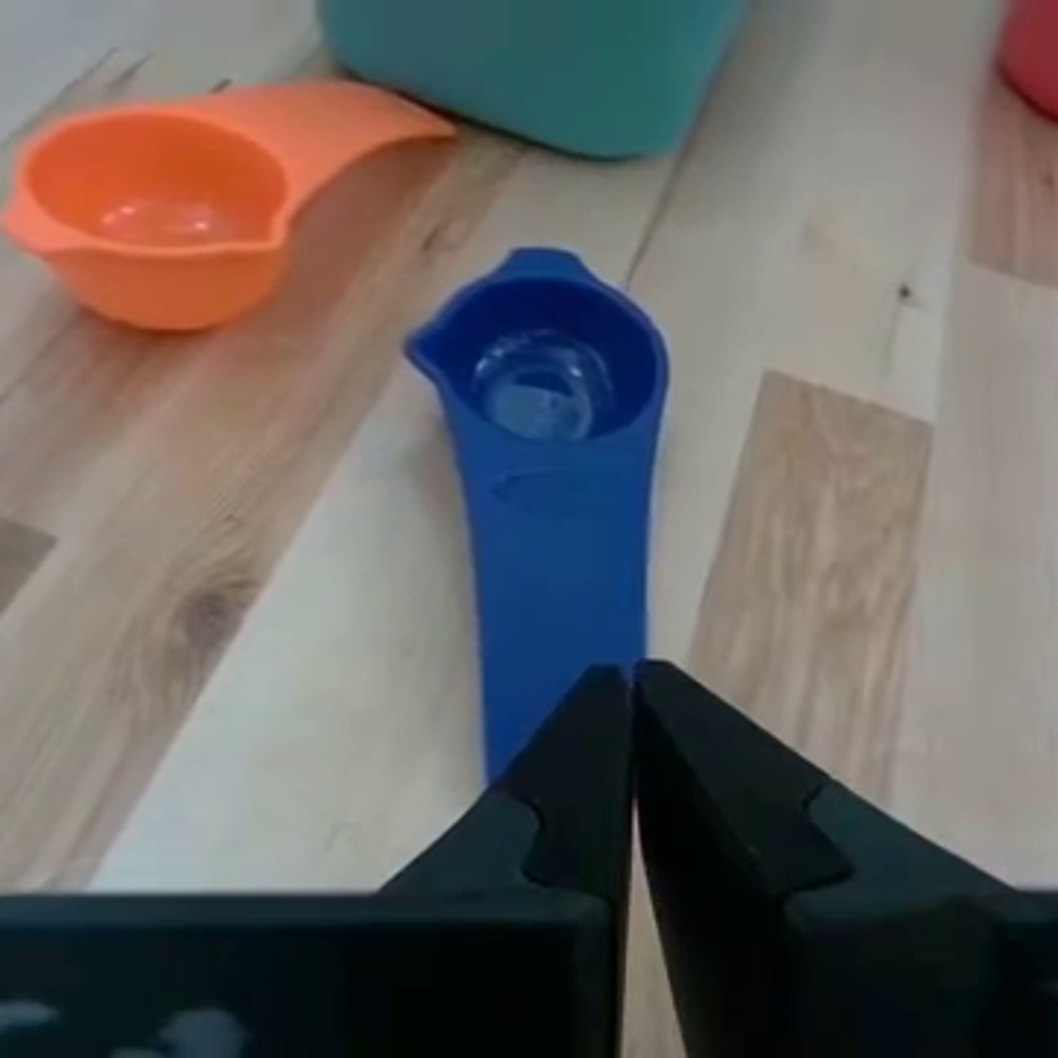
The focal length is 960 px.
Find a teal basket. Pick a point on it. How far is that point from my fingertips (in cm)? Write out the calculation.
Where the fingertips would meet: pixel (628, 706), depth ≈ 11.0 cm
Teal basket: pixel (580, 74), depth ≈ 26.1 cm
Forward = object depth − fingertip depth = 26.1 − 11.0 = 15.1 cm
Right of the fingertips ≈ 0.1 cm
Down from the fingertips ≈ -14.7 cm
Total distance = √(forward² + right² + down²) = √(15.1² + 0.1² + (-14.7)²) = 21.1 cm
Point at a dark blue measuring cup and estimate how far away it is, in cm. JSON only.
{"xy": [542, 357], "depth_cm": 23.0}
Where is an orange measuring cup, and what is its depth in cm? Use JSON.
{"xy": [163, 192], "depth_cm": 23.5}
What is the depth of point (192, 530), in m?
0.202
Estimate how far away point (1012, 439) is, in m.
0.249
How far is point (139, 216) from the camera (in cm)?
23.3
